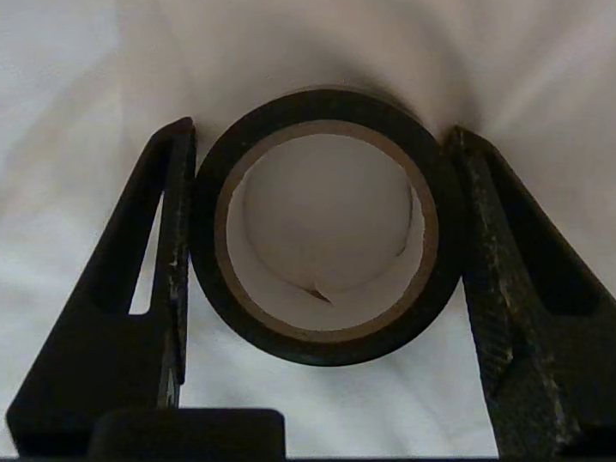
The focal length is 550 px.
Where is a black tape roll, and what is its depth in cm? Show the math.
Position in the image: (325, 111)
Opposite edges: (324, 365), (330, 89)
Size in the image = sqrt((330 - 324)**2 + (365 - 89)**2) = 276 px
Actual size ~ 5.1 cm
Depth = focal length * actual size / size in the image = 550 * 5.1 / 276 = 10.2 cm
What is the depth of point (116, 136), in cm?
12.7
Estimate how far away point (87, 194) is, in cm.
13.3
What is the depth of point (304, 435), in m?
0.14
